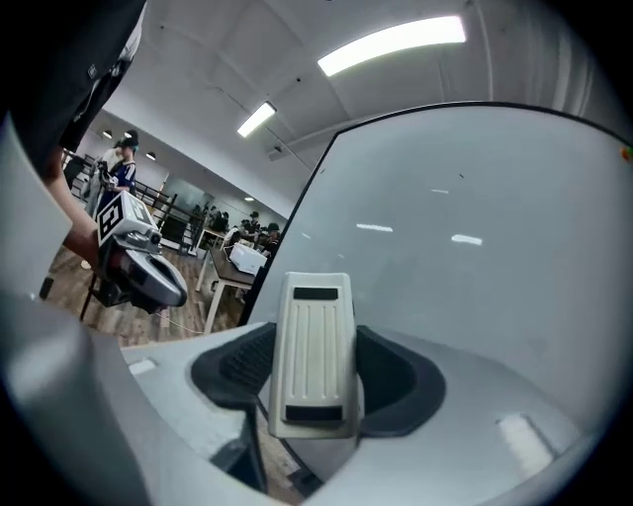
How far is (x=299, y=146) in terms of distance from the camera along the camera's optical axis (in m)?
3.124

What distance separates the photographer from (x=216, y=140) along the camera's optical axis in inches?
113.53

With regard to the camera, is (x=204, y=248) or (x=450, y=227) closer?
(x=450, y=227)

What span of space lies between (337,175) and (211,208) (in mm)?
5296

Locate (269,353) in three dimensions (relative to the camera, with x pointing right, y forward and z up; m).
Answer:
(-0.029, 0.078, -0.061)

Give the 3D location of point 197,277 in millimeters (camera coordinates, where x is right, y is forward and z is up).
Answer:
(-2363, 2465, -506)

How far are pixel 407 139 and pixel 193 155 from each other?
15.368 ft

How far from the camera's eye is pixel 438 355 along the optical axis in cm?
12.6

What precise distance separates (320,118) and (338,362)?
3.365m

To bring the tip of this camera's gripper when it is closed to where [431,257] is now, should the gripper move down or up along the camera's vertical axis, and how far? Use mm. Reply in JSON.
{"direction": "up", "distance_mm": 45}

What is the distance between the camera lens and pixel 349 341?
0.084 meters

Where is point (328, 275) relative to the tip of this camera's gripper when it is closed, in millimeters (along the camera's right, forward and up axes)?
(15, 1, 36)

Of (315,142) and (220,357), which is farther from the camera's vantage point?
(315,142)

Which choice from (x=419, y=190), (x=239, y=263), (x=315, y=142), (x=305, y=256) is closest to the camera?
(x=419, y=190)

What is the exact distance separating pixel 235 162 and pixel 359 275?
179.90 inches

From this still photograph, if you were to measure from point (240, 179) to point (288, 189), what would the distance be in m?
1.446

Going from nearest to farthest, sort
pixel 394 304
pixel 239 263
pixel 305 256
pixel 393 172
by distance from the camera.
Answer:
pixel 394 304
pixel 393 172
pixel 305 256
pixel 239 263

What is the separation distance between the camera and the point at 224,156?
3167 millimetres

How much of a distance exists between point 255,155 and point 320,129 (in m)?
2.074

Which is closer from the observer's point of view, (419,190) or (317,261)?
(419,190)

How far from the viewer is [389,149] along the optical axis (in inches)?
11.56

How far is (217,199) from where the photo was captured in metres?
4.155

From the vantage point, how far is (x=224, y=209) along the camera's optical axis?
436.2cm

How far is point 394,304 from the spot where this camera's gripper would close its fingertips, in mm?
140

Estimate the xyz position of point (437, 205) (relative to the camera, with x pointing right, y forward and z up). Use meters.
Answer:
(0.185, 0.189, 0.072)

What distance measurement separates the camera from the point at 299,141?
2951mm

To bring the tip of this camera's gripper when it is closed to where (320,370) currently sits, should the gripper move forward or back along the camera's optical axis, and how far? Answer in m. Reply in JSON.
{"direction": "back", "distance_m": 0.033}
